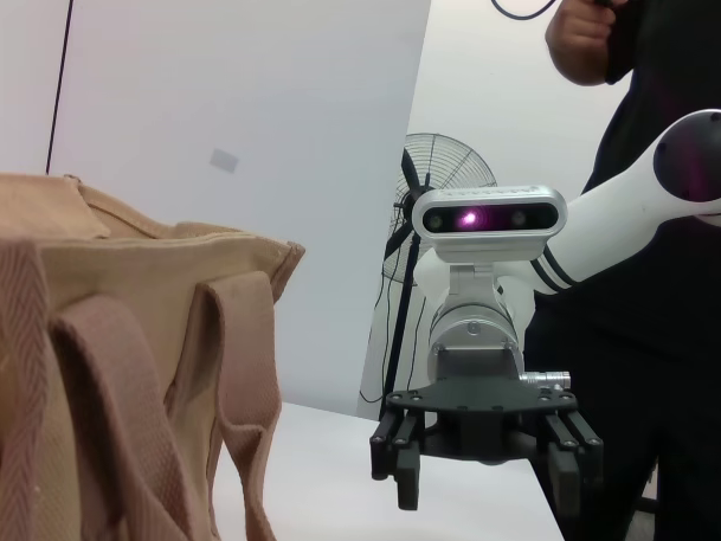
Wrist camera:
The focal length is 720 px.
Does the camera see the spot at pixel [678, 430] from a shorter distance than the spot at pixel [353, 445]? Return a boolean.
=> False
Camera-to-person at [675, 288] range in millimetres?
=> ~825 millimetres.
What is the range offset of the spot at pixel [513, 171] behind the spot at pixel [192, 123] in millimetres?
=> ~1341 millimetres.
